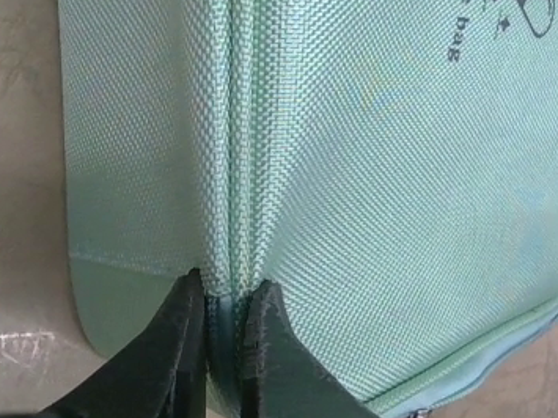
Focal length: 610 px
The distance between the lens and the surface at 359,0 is 5.7 in.
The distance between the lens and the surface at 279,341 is 4.0 in.
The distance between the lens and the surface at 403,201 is 6.7 in.
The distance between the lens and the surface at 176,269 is 5.9 in.
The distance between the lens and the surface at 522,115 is 8.1 in.
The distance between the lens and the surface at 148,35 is 5.7 in.
